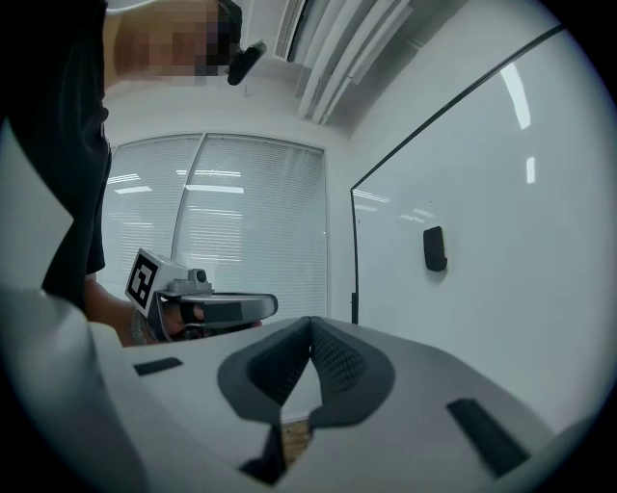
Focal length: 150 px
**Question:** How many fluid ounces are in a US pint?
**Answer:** 16 fluid ounces

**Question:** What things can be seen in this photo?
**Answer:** A whiteboard with an eraser on it, windows with blinds, ceiling pipes, a person holding a device with a black and white square marker, and the gripper's jaws.

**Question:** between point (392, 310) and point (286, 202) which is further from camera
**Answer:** point (286, 202)

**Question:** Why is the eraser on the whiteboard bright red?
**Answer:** It isn't red; it's black.

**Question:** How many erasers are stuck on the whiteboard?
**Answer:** There is one eraser on the whiteboard.

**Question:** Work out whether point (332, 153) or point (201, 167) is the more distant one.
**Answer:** point (332, 153)

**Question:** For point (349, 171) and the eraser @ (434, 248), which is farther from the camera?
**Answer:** point (349, 171)

